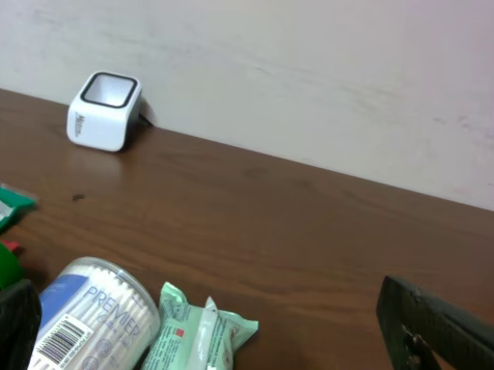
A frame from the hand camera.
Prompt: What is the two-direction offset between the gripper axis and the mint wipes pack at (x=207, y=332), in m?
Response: Go 0.003 m right and 0.125 m down.

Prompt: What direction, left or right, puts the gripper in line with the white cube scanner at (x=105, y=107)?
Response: From what I can see, left.

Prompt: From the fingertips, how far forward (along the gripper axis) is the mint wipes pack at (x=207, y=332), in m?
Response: Approximately 0.103 m.

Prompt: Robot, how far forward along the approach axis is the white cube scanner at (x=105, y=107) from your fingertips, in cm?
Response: Around 42.3 cm forward.

